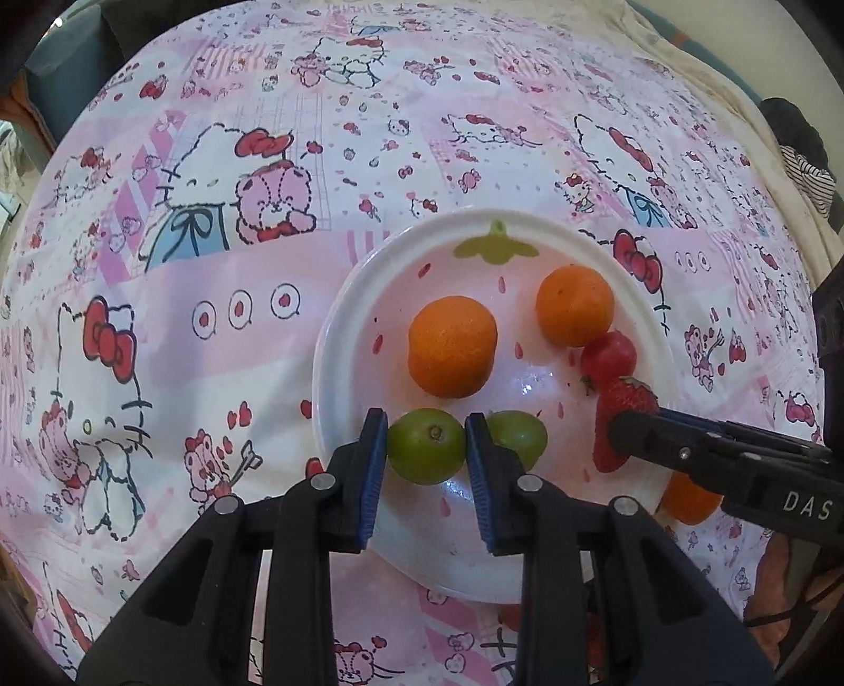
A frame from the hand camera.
**Question:** Quick check: is the orange seen at <452, 336> less than 7 centimetres wide?
**Answer:** yes

**Question:** On the screen, to get to the plate seen at <426, 527>, which vertical direction does the orange seen at <452, 336> need to take?
**Answer:** down

